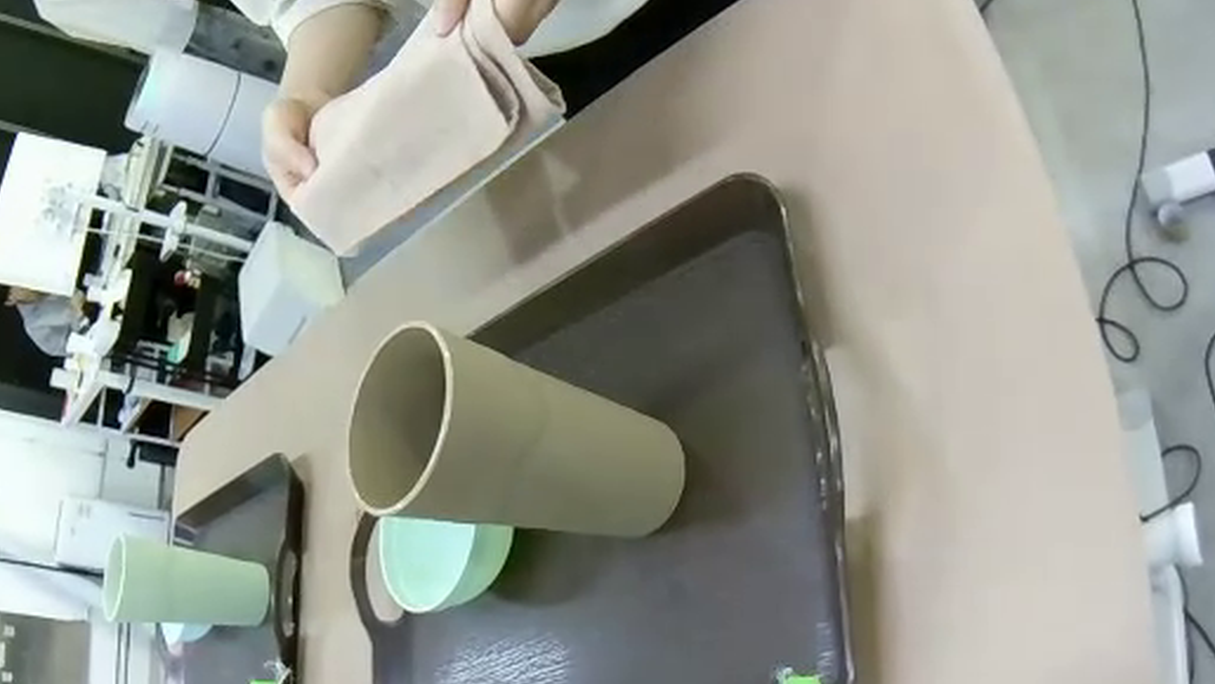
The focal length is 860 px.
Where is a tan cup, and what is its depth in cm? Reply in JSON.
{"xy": [470, 435], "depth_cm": 34.1}
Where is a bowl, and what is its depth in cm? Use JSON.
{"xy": [439, 564], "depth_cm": 53.3}
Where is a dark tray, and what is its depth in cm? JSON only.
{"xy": [607, 647], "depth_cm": 46.5}
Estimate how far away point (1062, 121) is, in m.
1.050
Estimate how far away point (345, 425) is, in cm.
77.5
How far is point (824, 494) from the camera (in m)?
0.345
